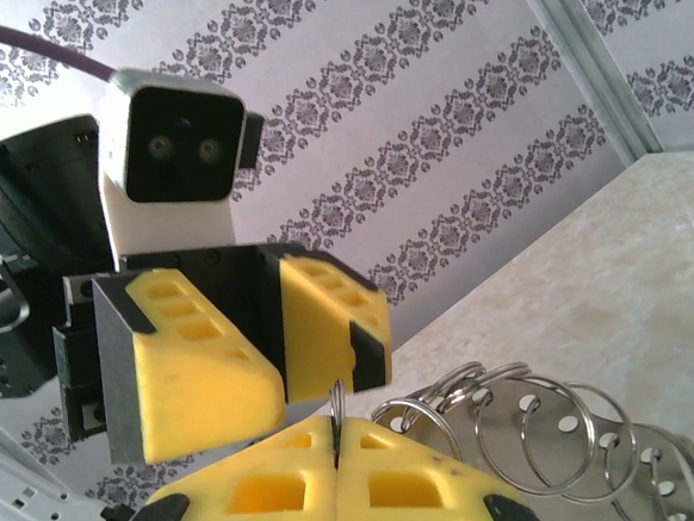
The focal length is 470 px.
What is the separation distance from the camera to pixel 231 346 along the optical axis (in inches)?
4.68

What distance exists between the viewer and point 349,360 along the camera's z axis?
0.492 ft

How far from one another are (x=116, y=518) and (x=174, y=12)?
23.27 inches

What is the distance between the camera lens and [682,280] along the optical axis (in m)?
0.42

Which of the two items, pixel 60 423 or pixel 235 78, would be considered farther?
pixel 60 423

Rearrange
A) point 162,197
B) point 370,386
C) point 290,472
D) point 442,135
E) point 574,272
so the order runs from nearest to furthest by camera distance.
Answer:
1. point 290,472
2. point 370,386
3. point 162,197
4. point 574,272
5. point 442,135

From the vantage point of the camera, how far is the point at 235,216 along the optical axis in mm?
667

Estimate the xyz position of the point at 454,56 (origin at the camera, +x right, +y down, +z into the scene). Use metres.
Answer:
(0.152, -0.288, 0.666)

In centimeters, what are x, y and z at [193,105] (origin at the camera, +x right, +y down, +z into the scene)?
(-5.3, -5.4, 16.2)

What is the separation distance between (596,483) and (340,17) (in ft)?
2.00

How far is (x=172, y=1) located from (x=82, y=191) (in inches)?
20.27

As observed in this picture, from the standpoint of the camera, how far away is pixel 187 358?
0.11m

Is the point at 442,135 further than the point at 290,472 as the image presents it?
Yes

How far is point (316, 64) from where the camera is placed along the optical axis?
64.6 cm

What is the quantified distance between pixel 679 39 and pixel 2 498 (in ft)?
2.71

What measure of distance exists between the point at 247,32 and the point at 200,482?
2.179 ft

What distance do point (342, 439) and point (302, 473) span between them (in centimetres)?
1.2

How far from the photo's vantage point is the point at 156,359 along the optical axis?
11.1cm

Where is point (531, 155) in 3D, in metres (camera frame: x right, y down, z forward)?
(0.275, -0.156, 0.705)

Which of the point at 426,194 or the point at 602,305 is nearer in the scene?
the point at 602,305

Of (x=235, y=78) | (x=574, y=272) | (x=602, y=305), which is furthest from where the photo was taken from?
(x=235, y=78)

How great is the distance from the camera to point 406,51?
657mm

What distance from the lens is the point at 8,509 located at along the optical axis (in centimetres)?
36.3
